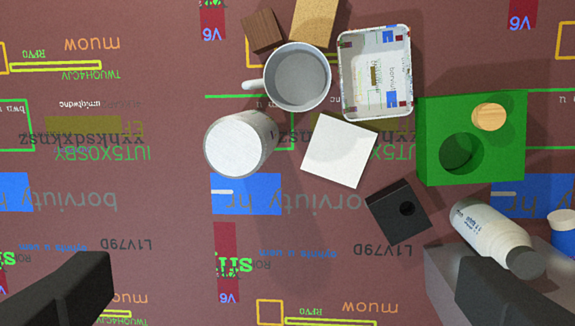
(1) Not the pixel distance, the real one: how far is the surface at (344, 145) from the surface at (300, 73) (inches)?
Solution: 4
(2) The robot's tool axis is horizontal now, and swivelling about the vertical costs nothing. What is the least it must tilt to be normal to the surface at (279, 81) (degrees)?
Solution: 90
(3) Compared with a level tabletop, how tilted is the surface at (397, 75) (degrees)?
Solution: 0
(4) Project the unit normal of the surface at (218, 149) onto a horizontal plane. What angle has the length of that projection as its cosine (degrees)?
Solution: 90
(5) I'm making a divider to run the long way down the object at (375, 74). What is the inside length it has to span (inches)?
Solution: 4
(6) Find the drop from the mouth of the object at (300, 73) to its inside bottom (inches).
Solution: 2
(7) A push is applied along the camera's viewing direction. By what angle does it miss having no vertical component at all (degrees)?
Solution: 77
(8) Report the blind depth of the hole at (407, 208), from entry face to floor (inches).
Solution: 1
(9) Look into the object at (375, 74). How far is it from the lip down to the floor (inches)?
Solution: 1
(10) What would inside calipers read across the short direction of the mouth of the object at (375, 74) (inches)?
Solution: 3
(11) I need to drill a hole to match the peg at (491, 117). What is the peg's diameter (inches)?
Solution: 1
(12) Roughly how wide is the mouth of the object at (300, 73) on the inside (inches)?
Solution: 3
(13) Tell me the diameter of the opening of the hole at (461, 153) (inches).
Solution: 2
